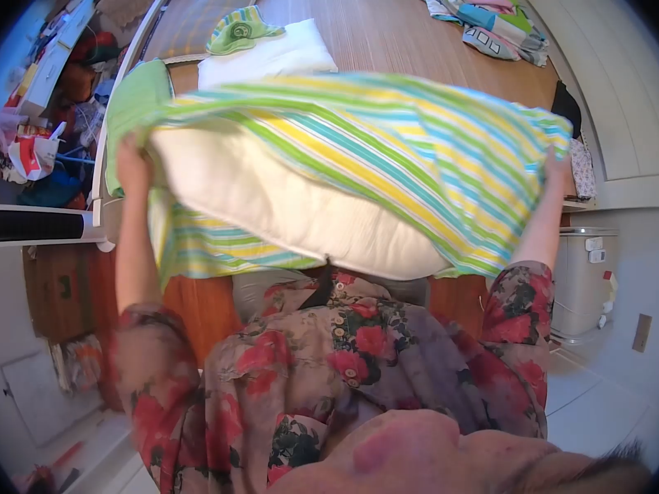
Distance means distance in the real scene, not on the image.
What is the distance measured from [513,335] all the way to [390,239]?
26.3cm

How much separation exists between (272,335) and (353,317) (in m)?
0.113

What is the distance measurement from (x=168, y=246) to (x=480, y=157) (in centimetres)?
68.2

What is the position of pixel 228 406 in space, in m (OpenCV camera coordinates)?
(-0.095, 0.148, 0.189)

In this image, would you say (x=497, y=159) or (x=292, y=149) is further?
(x=497, y=159)

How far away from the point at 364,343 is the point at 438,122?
1.240 ft

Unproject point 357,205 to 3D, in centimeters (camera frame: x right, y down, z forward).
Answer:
(4.5, -6.7, 40.2)

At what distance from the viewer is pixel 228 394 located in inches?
7.94

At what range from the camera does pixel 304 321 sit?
0.325 metres

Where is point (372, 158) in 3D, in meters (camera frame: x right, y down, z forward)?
(0.060, -0.123, 0.336)

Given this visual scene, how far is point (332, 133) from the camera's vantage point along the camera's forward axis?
326mm

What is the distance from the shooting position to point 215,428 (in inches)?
6.31

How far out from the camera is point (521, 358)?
19.9cm

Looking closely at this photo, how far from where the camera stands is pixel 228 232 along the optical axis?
0.510m

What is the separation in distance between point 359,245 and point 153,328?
329 mm

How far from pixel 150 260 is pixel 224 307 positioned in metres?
0.827

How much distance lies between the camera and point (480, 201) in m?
0.423

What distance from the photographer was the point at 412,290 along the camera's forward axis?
52.3cm

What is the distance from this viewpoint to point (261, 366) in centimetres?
22.8
